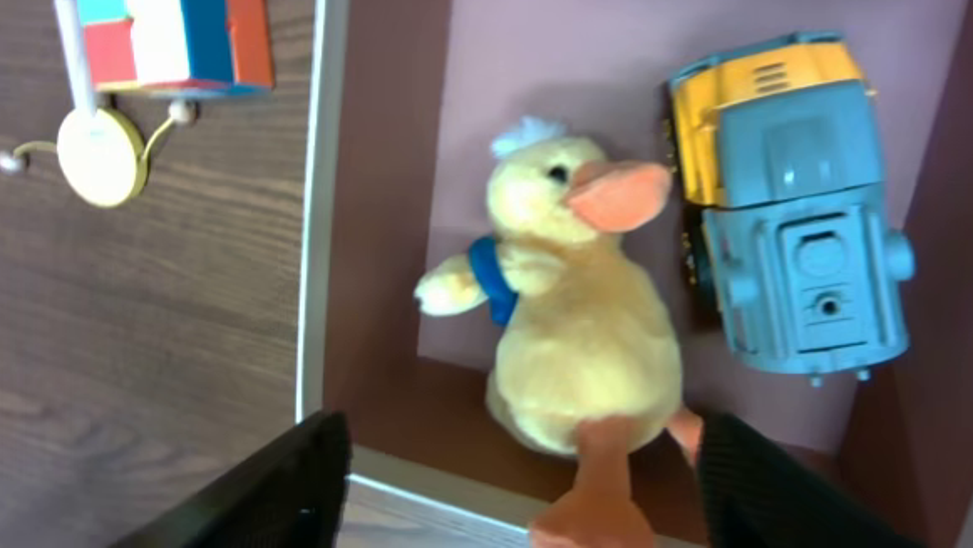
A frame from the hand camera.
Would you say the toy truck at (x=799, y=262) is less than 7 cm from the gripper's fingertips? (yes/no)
No.
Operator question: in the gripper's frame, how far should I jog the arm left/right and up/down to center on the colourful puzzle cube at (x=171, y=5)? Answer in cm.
Left by 13.3 cm, then up by 6.9 cm.
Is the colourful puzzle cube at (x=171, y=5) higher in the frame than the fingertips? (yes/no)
Yes.
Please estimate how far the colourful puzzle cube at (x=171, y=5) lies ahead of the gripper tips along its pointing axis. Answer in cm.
15.4 cm.
